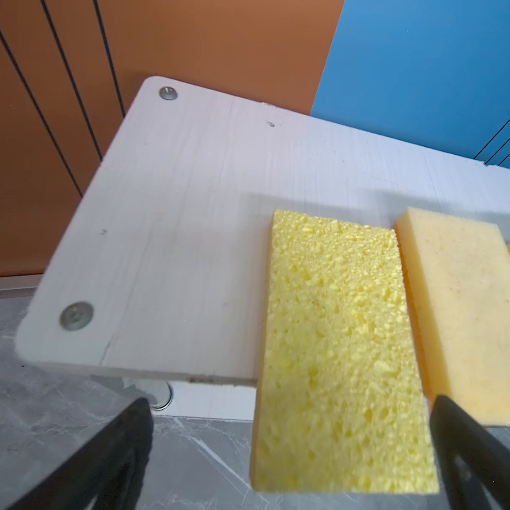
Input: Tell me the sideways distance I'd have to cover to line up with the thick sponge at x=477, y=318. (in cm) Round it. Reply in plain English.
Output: Lining my fingers up with the thick sponge at x=477, y=318 takes a sideways move of 10 centimeters to the right.
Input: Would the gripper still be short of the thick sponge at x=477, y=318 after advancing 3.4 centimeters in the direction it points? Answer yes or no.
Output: yes
